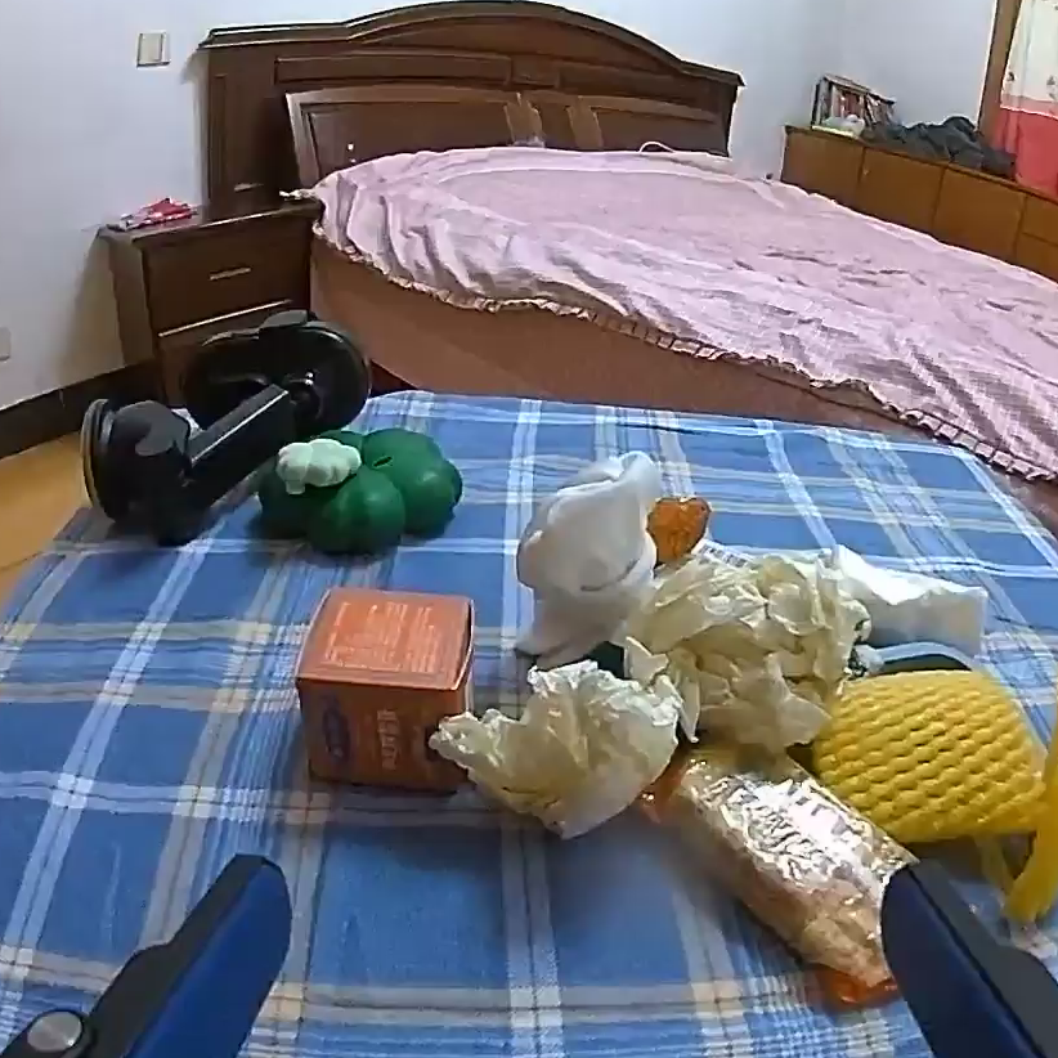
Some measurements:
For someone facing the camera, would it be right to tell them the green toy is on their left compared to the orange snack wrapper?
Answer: no
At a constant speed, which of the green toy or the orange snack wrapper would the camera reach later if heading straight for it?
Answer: the green toy
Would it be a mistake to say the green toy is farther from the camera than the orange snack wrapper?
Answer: no
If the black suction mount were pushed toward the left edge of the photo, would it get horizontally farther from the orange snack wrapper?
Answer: yes
